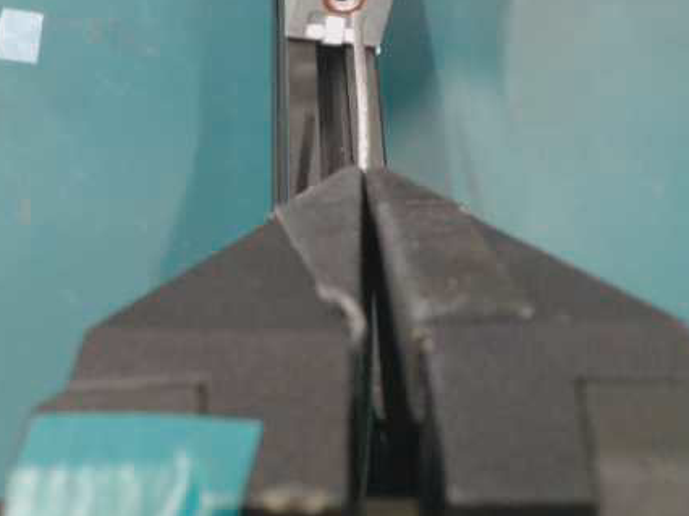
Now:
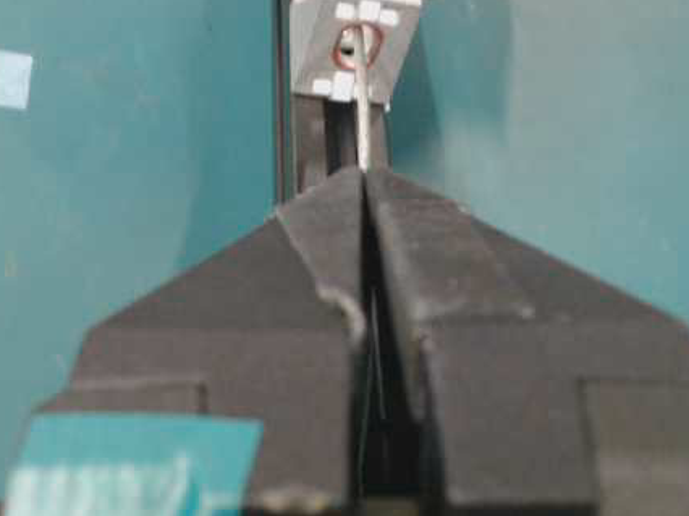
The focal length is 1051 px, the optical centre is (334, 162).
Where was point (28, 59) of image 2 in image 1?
[38, 17]
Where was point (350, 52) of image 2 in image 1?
out of view
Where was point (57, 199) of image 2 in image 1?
[65, 148]
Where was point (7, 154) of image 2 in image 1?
[17, 106]
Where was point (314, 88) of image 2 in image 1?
[307, 32]
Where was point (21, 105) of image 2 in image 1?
[32, 60]
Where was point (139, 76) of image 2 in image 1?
[145, 32]
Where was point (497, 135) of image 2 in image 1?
[495, 83]
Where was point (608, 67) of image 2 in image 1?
[607, 17]
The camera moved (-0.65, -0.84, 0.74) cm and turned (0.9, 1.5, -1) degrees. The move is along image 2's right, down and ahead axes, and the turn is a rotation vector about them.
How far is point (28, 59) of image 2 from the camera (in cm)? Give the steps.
Same point in image 1: (38, 17)
Lens distortion: small
Without the rotation = (38, 17) rotated by (-0.9, -1.5, 1) degrees = (11, 27)
Disparity in y = 27 - 59 = -32 px
Pixels from centre = 27 - 162 = -135 px
Depth = (focal length * move down - pixels from centre * move ahead) / disparity = (1051 * (-0.84) - (-135) * 0.74) / (-32) = (-882.84 - (-99.9)) / (-32) = -782.94 / (-32) = 24.5 cm
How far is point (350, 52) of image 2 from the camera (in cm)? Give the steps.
Same point in image 1: out of view, so can't triangulate
Estimated depth ~ 20.3 cm
